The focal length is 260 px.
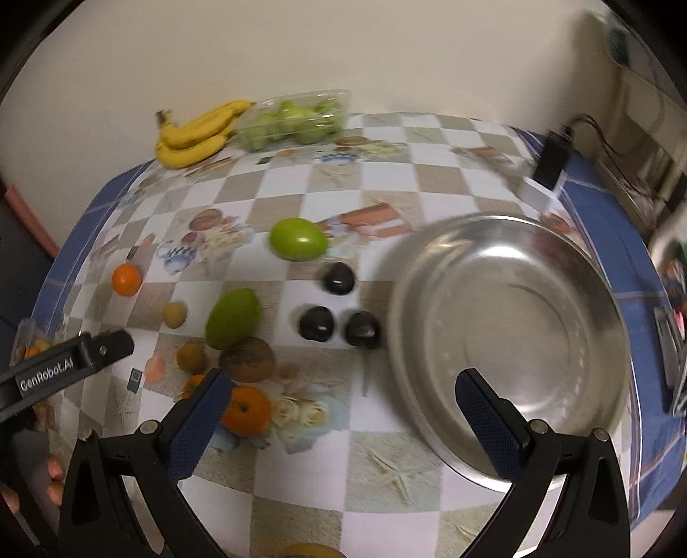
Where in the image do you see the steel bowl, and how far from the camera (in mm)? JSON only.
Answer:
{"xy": [507, 339], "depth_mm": 182}

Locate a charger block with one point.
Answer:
[552, 165]

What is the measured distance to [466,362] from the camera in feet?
0.585

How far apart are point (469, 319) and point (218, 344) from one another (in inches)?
7.85

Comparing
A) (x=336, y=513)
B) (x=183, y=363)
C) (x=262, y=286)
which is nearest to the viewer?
(x=336, y=513)

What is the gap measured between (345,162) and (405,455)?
1.087 feet

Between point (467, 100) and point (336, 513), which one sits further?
point (467, 100)

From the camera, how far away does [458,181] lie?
28.1 centimetres

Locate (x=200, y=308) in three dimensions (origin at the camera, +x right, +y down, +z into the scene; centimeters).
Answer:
(-13.8, 1.3, 23.0)

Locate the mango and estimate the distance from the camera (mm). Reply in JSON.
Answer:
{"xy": [233, 318], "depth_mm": 186}

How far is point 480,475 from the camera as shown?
109 millimetres

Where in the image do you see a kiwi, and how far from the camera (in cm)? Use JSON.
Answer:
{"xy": [248, 359], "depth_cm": 19.9}

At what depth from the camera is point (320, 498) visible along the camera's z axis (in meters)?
0.140

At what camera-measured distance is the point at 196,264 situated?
0.259m

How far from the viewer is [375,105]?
391 millimetres

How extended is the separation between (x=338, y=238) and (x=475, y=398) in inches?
7.78

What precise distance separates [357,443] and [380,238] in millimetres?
179

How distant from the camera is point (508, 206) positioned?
0.835 ft

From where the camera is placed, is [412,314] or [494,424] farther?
[412,314]

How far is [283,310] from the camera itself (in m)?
0.219

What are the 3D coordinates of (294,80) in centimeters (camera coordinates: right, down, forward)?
(-8.7, -39.2, 35.7)
